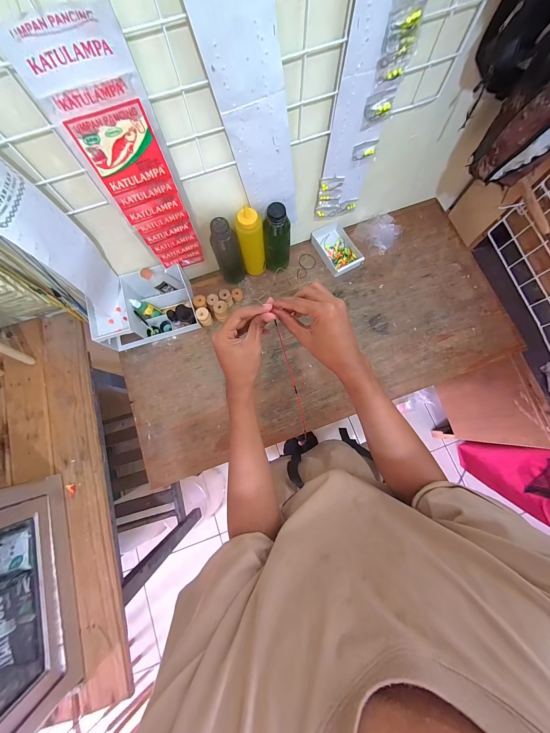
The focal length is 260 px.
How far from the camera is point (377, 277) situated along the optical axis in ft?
2.373

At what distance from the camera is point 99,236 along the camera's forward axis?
0.533 metres

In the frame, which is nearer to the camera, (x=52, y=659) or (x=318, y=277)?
(x=52, y=659)

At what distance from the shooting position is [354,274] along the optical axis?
71.7cm

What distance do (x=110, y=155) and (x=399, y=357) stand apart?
2.249ft

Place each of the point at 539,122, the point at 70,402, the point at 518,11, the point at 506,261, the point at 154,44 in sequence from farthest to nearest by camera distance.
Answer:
the point at 506,261 > the point at 70,402 > the point at 539,122 > the point at 518,11 > the point at 154,44

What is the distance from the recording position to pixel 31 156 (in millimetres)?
367

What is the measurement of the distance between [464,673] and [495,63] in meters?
0.732

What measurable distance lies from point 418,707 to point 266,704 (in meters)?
0.094

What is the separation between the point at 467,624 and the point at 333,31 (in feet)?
2.147

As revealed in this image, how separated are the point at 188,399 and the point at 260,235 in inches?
16.78

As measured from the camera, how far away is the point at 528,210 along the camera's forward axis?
61.1 cm

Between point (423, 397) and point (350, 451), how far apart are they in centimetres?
95.0

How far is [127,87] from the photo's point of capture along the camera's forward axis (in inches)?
12.65

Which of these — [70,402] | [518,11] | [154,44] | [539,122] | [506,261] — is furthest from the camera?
[506,261]

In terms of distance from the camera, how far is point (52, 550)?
1.580 ft

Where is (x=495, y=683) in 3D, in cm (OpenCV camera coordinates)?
(12.8, 18.4, 15.4)

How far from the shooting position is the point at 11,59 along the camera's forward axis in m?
0.272

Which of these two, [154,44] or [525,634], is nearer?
[525,634]

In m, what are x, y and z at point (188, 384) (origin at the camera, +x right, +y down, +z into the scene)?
(-0.219, 0.046, 0.666)

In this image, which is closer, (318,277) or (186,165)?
(186,165)

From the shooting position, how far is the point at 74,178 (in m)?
0.418

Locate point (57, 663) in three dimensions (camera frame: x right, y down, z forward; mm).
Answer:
(-360, 491, 437)
